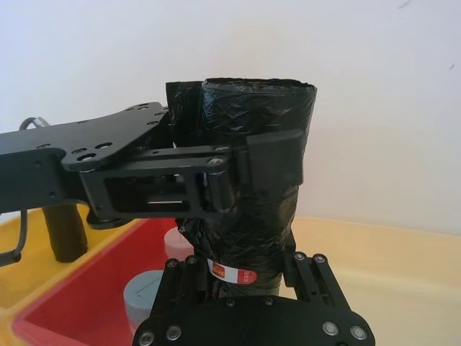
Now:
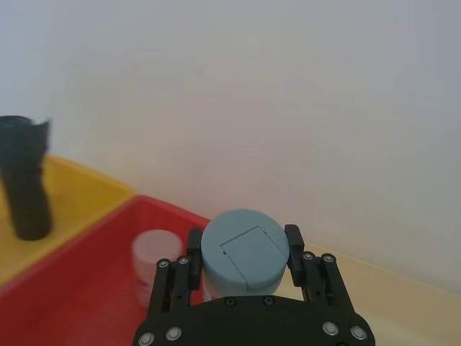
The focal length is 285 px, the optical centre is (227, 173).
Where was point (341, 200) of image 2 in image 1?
[312, 181]
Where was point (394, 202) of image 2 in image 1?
[352, 172]
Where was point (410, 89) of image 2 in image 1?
[338, 82]
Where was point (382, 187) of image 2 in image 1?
[340, 162]
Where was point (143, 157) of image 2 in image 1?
hidden
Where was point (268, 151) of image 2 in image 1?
hidden
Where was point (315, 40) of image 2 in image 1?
[261, 61]
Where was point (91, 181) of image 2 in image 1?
hidden
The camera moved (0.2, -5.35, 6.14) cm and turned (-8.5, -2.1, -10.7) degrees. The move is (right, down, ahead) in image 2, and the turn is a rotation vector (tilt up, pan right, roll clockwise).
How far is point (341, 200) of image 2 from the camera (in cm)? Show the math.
Same point in image 1: (312, 181)
Lens distortion: small
Without the rotation = (312, 181) rotated by (8.5, 2.1, 10.7) degrees = (325, 156)
Shift in y = 156 - 200 = -44 px
Pixels from centre = 156 - 173 = -17 px
Depth = (focal length · move down - pixels from centre · move ahead) / shift = (285 · (-5.35) - (-17) · 6.14) / (-44) = (-1524.75 - (-104.38)) / (-44) = -1420.37 / (-44) = 32.3 cm
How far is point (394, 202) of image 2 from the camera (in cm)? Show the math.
Same point in image 1: (352, 172)
Lens distortion: small
Without the rotation = (352, 172) rotated by (8.5, 2.1, 10.7) degrees = (367, 154)
Shift in y = 154 - 202 = -48 px
Pixels from centre = 154 - 173 = -19 px
Depth = (focal length · move down - pixels from centre · move ahead) / shift = (285 · (-5.35) - (-19) · 6.14) / (-48) = (-1524.75 - (-116.66)) / (-48) = -1408.09 / (-48) = 29.3 cm
